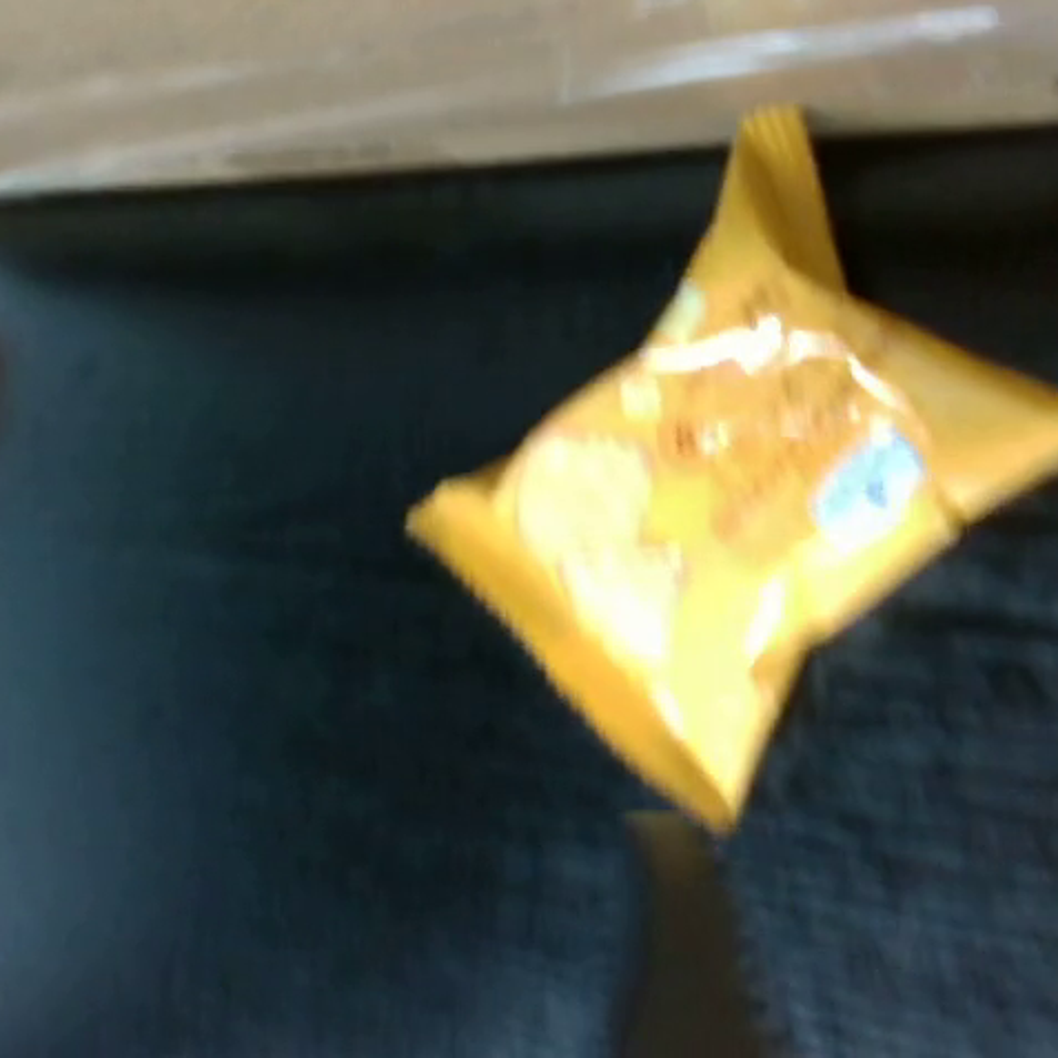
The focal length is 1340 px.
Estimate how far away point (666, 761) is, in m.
0.222
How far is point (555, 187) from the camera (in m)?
0.246
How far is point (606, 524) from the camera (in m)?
0.223
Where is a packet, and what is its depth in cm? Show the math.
Location: (759, 471)
Endpoints: (551, 676), (886, 315)
Apparent size = √((886 − 551)² + (676 − 315)²) = 492 px
Physical size ≈ 7.8 cm
Distance = focal length × physical size ÷ apparent size = 1340 × 7.8 ÷ 492 = 21.2 cm
